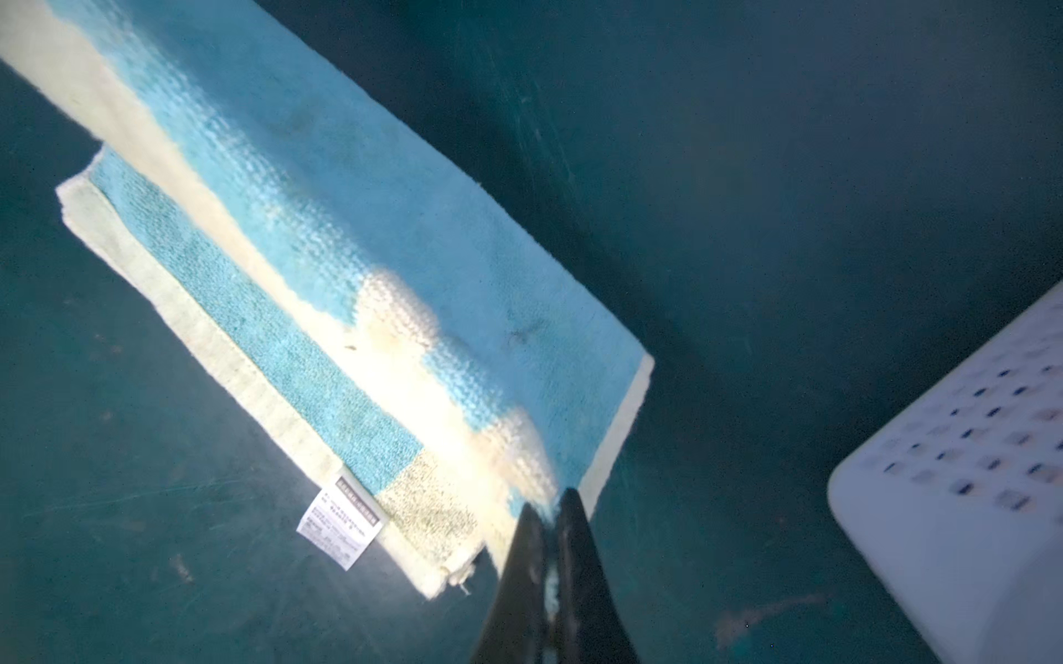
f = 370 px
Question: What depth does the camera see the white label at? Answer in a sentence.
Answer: The camera is 0.173 m from the white label.

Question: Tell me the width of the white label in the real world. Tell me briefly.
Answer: 0.032 m, roughly.

